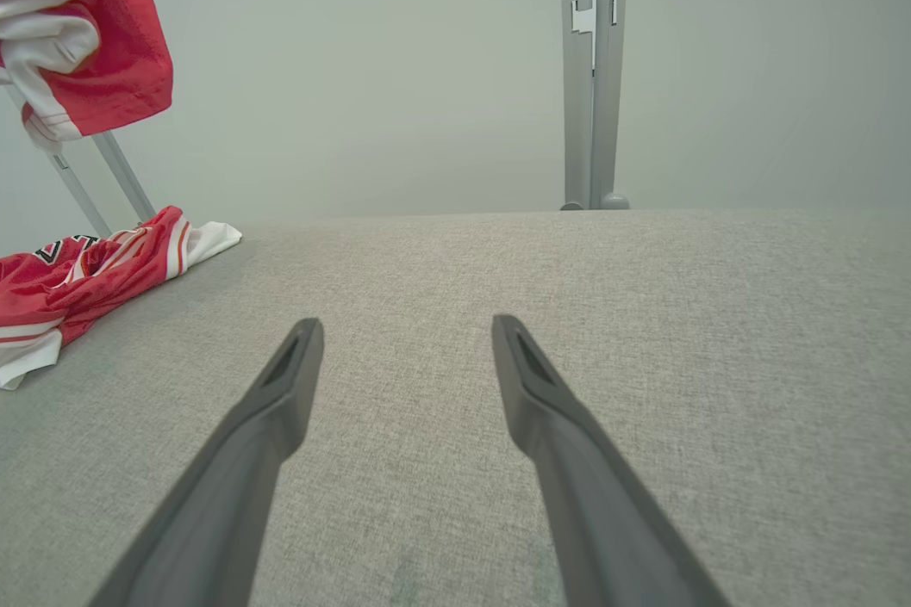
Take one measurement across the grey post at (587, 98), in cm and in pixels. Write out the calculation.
Actual span ≈ 7.3 cm
Edges: (564, 98), (620, 98)
Apparent span = 620 - 564 = 56 px
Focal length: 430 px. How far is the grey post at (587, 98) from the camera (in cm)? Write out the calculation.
Distance from the camera = focal length · actual span / apparent span = 430 · 7.3 / 56 = 56.1 cm
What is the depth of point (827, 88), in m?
0.47
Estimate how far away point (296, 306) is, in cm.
31.9
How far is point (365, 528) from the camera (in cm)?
17.2
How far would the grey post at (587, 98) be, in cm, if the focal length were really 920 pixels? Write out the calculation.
Distance from the camera = focal length · actual span / apparent span = 920 · 7.3 / 56 = 119.9 cm
